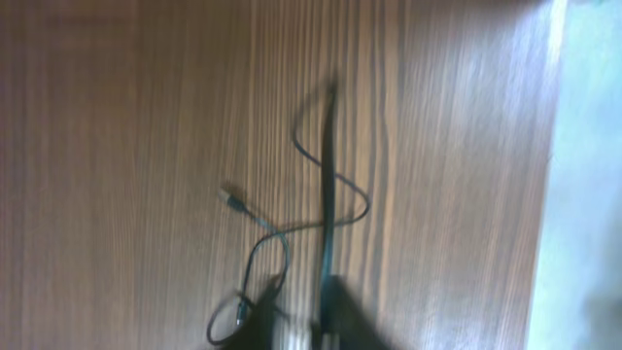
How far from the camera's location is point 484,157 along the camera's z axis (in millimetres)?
297

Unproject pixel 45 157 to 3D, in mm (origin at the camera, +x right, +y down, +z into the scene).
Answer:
(-284, -18, 337)

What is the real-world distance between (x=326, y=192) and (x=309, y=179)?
2.1 centimetres

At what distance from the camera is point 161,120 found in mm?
322

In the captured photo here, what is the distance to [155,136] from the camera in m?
0.32

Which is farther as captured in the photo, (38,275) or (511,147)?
(38,275)

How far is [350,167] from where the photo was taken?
30.9 cm

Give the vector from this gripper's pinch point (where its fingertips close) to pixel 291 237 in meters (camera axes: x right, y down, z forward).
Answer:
(-0.017, 0.029, 0.225)

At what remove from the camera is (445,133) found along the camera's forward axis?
298 millimetres

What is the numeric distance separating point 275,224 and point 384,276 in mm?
121

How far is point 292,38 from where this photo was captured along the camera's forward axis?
0.996 ft

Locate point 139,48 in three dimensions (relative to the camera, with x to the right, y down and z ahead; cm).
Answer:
(-17.1, -12.8, 31.8)

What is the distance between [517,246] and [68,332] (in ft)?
1.60

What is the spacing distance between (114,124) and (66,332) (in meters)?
0.24

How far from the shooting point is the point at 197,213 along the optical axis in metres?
0.33

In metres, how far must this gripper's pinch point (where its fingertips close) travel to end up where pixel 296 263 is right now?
0.23

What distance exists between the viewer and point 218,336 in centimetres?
33.6

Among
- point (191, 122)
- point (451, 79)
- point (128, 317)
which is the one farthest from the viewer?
point (128, 317)

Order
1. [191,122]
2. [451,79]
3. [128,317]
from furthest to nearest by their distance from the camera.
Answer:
[128,317] > [191,122] > [451,79]

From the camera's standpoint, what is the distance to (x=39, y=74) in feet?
1.08

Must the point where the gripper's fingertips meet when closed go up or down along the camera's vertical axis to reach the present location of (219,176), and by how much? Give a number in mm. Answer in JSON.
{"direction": "up", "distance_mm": 33}

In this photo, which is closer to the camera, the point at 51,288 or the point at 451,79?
the point at 451,79

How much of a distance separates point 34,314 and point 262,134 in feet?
1.09

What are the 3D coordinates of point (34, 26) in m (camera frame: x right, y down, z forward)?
(-0.285, -0.154, 0.327)

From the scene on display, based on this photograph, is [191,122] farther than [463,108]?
Yes

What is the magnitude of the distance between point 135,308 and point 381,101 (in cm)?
34.0

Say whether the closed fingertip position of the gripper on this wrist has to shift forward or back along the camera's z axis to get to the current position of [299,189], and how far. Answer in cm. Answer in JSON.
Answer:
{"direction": "forward", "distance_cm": 22.0}
